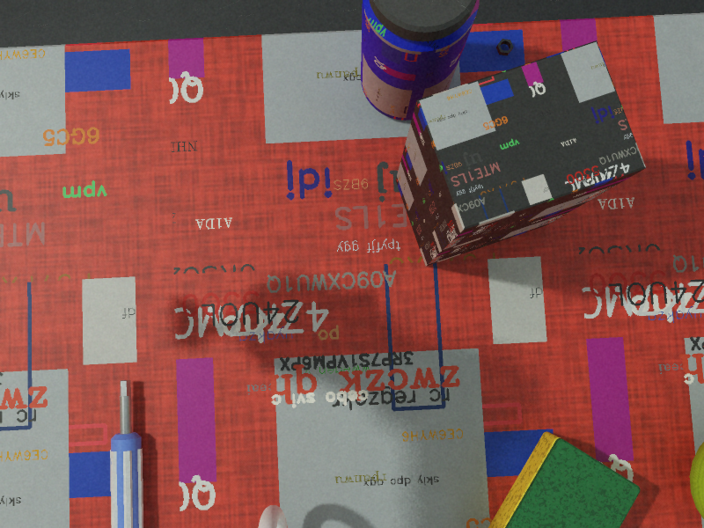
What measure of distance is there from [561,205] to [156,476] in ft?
1.01

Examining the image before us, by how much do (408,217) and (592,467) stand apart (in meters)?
0.19

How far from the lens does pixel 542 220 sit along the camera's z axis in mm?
421

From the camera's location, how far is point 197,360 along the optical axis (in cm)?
47.5

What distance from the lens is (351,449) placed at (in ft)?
1.54

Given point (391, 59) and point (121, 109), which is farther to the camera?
point (121, 109)

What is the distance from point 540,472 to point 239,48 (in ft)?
1.12

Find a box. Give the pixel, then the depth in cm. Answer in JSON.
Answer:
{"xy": [513, 152], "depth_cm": 31.6}

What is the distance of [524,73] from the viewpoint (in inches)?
12.58

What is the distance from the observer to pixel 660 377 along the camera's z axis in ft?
1.55

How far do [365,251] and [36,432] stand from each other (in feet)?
0.81

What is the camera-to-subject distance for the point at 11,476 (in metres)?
0.47

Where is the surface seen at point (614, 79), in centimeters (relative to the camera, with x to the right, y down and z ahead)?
(18.1, -12.7, 49.2)

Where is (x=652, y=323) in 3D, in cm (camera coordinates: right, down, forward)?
(20.0, 3.9, 47.6)

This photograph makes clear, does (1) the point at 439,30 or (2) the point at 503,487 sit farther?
(2) the point at 503,487

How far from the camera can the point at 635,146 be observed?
1.037ft

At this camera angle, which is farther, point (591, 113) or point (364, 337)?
point (364, 337)

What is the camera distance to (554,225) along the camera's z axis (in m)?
0.48
